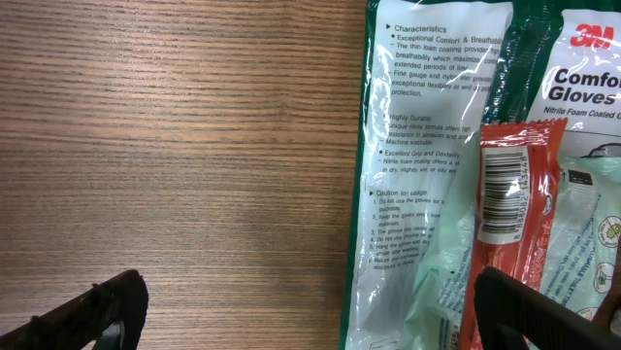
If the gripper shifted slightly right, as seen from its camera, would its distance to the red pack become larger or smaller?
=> Smaller
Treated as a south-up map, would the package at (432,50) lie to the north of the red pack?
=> No
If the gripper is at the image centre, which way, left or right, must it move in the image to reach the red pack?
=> Right
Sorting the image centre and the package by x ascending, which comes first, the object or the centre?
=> The centre
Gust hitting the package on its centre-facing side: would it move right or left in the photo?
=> Right
